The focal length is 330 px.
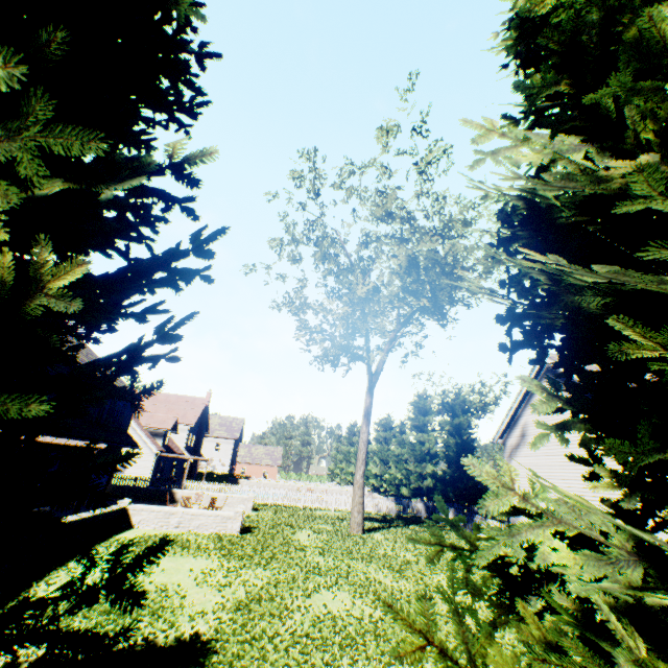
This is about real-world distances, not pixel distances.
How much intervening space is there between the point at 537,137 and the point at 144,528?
60.8 ft

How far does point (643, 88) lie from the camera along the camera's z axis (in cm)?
204

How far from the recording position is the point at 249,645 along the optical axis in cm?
696

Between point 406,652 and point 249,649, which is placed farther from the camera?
point 249,649

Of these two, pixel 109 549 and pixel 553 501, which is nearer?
pixel 553 501

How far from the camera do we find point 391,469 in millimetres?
48031

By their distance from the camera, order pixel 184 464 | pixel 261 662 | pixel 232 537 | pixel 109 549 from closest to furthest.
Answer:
pixel 261 662, pixel 109 549, pixel 232 537, pixel 184 464

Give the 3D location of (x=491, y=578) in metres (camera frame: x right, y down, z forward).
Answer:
(1.12, 1.75, 2.39)

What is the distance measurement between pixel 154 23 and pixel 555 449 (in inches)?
863

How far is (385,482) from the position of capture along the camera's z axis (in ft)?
156

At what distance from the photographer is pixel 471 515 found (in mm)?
22406

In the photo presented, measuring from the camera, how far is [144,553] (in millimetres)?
1801

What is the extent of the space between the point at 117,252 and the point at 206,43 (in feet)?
5.94

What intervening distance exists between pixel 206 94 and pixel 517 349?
11.5ft

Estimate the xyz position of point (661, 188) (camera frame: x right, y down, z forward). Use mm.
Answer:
(1711, -761, 1746)

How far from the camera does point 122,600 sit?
5.48 ft

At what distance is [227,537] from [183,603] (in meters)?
6.15

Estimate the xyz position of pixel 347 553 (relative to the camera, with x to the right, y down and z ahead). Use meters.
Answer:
(0.53, 8.90, 13.53)

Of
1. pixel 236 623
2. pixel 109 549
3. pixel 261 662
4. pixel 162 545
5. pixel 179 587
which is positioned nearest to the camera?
pixel 162 545

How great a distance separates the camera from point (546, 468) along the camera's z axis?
59.8ft

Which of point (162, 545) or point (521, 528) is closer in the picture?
point (162, 545)

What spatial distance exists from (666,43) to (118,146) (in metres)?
3.82

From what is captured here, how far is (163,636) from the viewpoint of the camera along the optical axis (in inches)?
281
